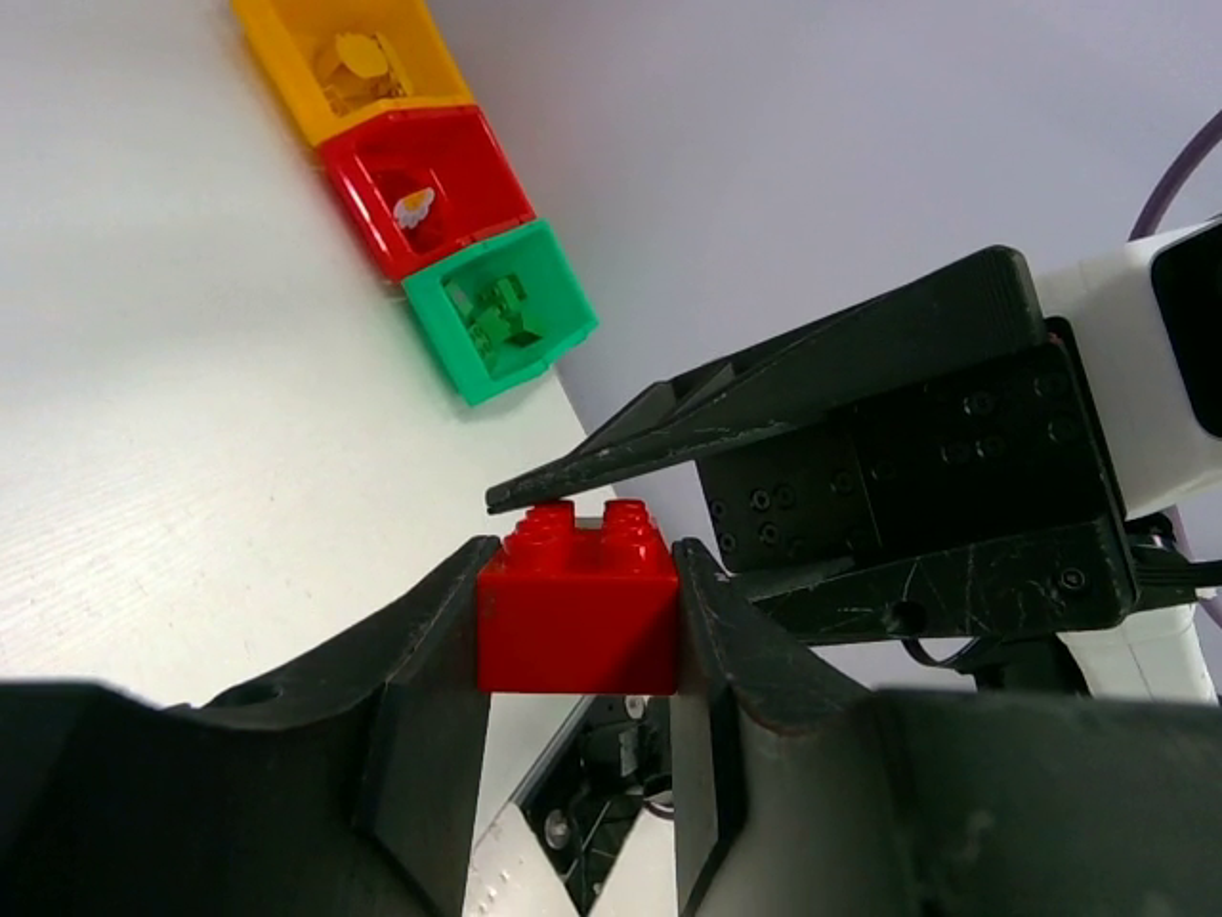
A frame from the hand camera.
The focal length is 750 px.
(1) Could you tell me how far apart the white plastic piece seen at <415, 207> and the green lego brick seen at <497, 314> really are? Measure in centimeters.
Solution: Approx. 12.6 cm
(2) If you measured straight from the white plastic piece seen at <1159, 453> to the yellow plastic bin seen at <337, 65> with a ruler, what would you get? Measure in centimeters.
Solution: Approx. 68.4 cm
